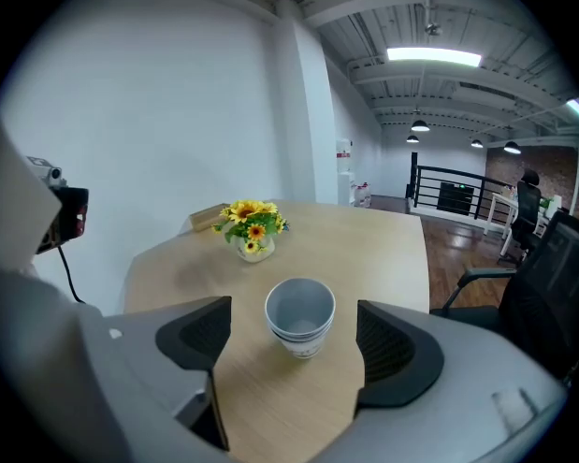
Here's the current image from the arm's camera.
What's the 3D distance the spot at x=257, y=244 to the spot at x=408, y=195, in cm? The real-world distance between the spot at x=257, y=244 and the spot at x=408, y=195 is approximately 442.1 cm.
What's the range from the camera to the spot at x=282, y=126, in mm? The distance from the camera to the spot at x=282, y=126 is 1024 mm.
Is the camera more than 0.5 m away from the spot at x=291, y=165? Yes.
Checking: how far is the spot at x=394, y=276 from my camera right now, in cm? The estimated depth of the spot at x=394, y=276 from the camera is 26.4 cm.
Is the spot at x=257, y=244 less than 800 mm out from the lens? Yes.
